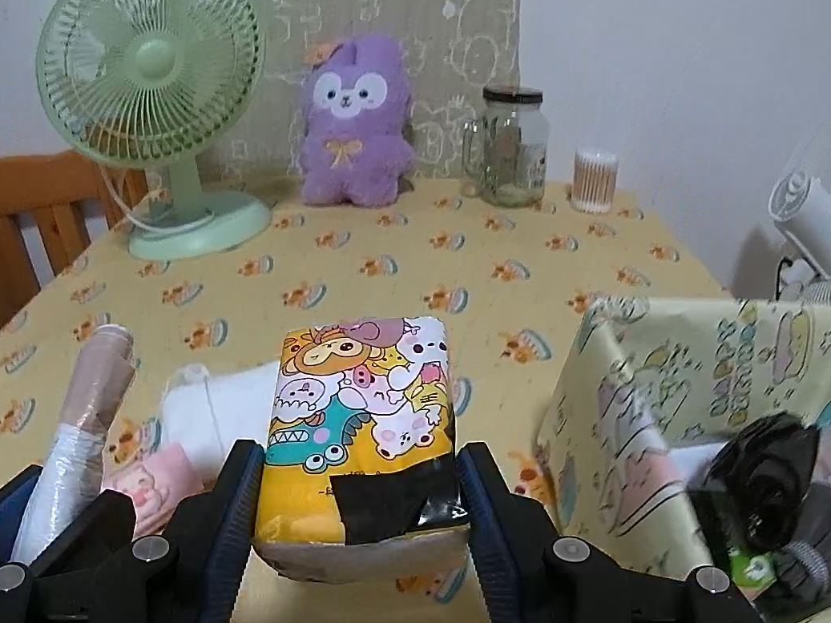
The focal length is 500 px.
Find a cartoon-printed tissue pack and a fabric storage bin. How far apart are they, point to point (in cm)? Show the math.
Cartoon-printed tissue pack: at (361, 496), depth ≈ 10.6 cm
Fabric storage bin: at (655, 377), depth ≈ 19.6 cm
Offset across the image ≈ 13.5 cm
Depth offset = 19.6 - 10.6 = 9.0 cm
Total distance = √(offset across the image² + depth offset²) = √(13.5² + 9.0²) = 16.2 cm
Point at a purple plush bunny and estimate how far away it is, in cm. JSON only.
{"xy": [357, 153], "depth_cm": 54.7}
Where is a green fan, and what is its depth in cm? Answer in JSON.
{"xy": [147, 62], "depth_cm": 34.5}
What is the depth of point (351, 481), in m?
0.109
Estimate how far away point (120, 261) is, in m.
0.505
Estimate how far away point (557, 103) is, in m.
0.590
